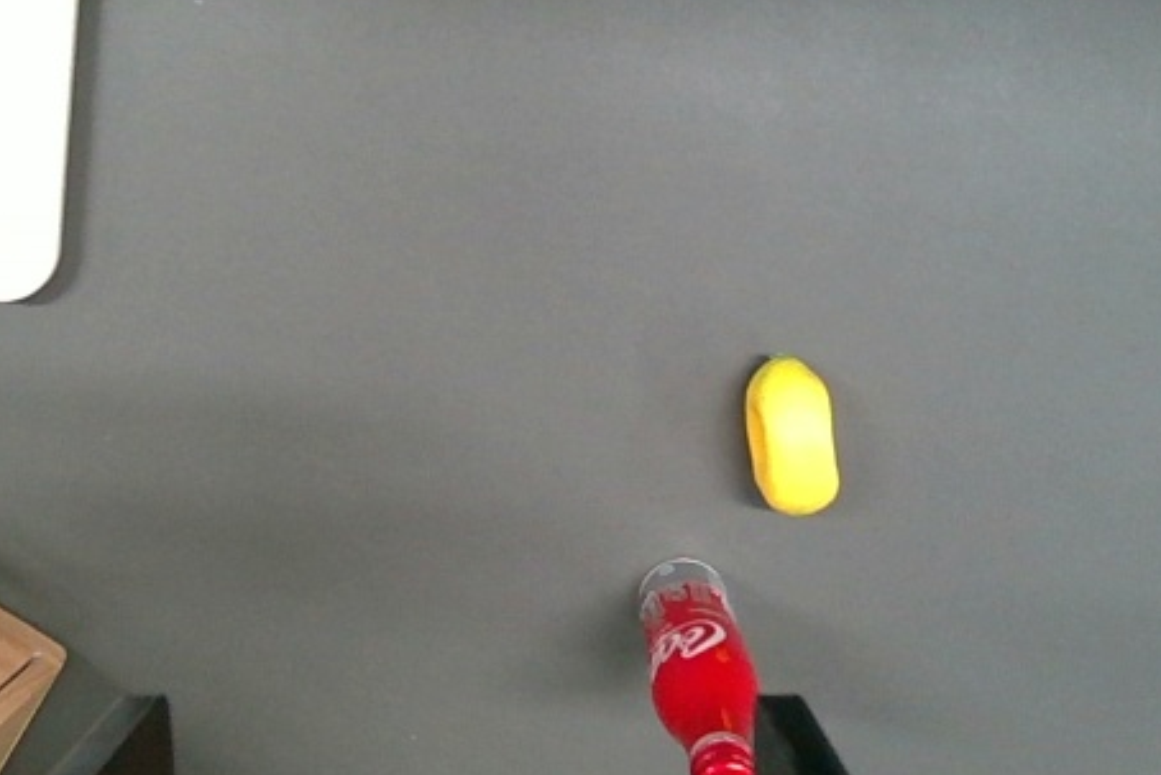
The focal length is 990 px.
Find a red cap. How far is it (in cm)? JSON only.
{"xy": [719, 760], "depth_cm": 40.8}
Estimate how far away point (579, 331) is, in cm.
55.6
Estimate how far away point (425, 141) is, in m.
0.536
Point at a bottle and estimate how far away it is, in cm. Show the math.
Location: (701, 676)
Edge pixels: (652, 695), (755, 679)
Apparent size = √((755 − 652)² + (695 − 679)²) = 104 px
Real size ≈ 5.0 cm
Depth = focal length × real size / apparent size = 990 × 5.0 / 104 = 47.6 cm
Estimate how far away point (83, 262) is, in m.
0.558
